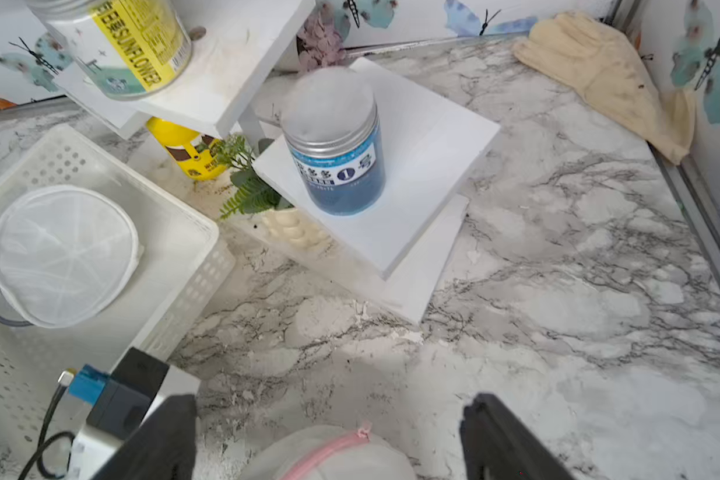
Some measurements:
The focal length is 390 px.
- If you cut out the blue jar located at (329,121) and the yellow jar located at (189,147) and pasted them in a row keeping their left-to-right order, which would be leftmost, the yellow jar located at (189,147) or the blue jar located at (329,121)?
= the yellow jar
- Rebuilding this photo as paper cutout layers, should the yellow jar located at (189,147) be placed in front of the blue jar located at (329,121)?
= no
- With x set to the yellow jar located at (189,147)'s center column, would img[:, :x] contain the blue jar located at (329,121)'s center?
= no
- If the camera had to face the basket located at (14,361) squarely, which way would it rotate, left or right?
= left
